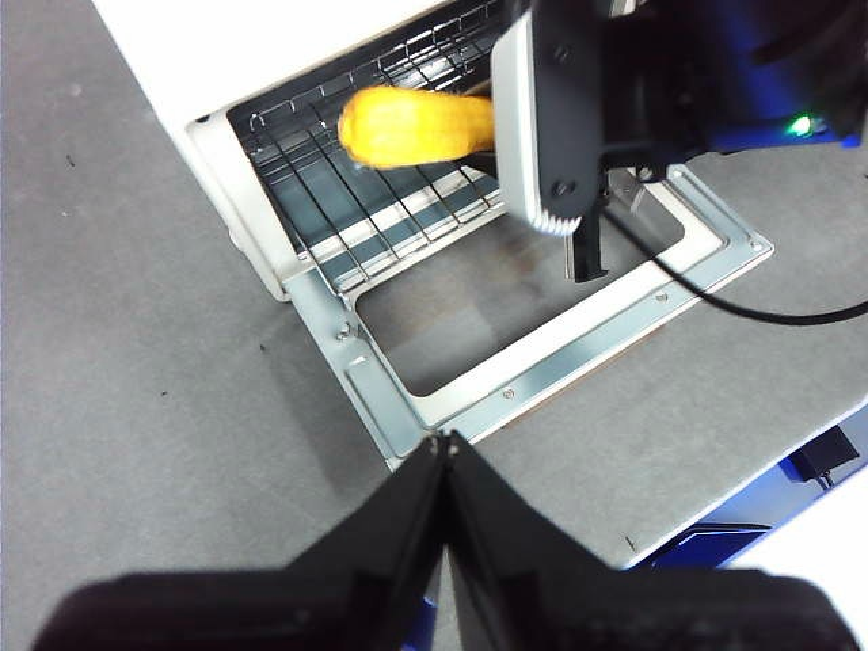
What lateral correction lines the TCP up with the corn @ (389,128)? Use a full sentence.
I need to move sideways to line up with the corn @ (389,128), and the move is 0.020 m to the left.
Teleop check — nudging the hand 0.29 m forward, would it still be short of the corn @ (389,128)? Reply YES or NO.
NO
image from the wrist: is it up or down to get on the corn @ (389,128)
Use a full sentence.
The gripper, to aim squarely at the corn @ (389,128), must move in the image up.
